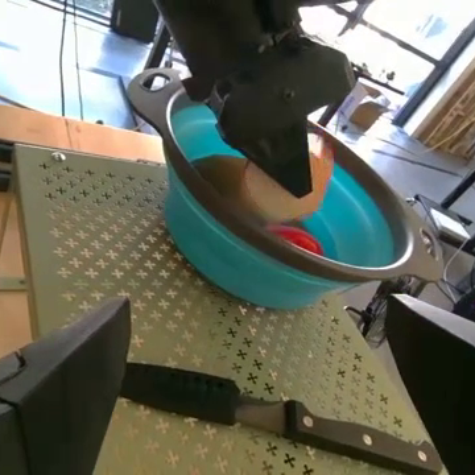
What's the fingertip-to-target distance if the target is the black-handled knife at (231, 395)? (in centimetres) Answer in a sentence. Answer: The black-handled knife at (231, 395) sits 13.2 cm from the gripper's fingertips.
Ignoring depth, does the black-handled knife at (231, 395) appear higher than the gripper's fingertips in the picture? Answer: No.
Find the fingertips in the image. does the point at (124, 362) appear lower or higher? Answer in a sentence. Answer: The point at (124, 362) is lower in the image.
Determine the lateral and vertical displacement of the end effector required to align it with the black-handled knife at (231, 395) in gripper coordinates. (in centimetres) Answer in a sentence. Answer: In the gripper's frame, pointing the fingers straight at the black-handled knife at (231, 395) calls for a shift of 0.8 cm left and 10.1 cm down.
